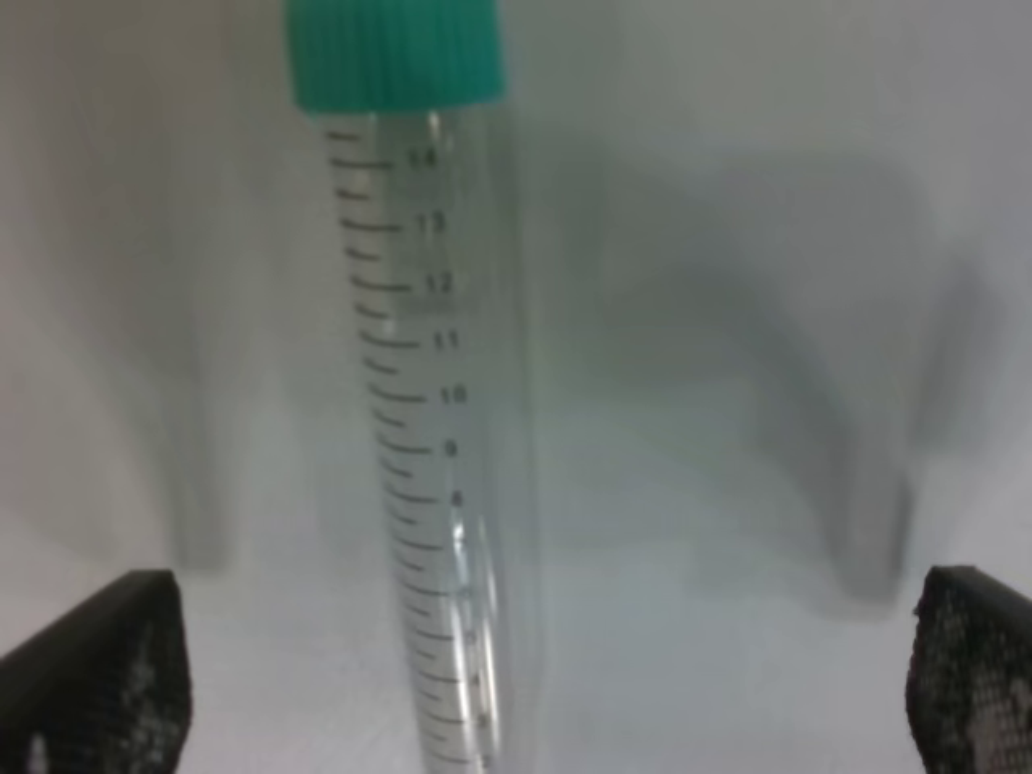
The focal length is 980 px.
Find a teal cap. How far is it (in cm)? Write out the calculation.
Location: (363, 55)
Edge pixels: (291, 57), (500, 57)
Size in pixels = 500 - 291 = 209 px
True size ~ 2.1 cm
Distance from the camera = focal length * true size / size in pixels = 980 * 2.1 / 209 = 9.8 cm
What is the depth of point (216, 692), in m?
0.139
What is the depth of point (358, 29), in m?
0.095
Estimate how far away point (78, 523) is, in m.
0.130
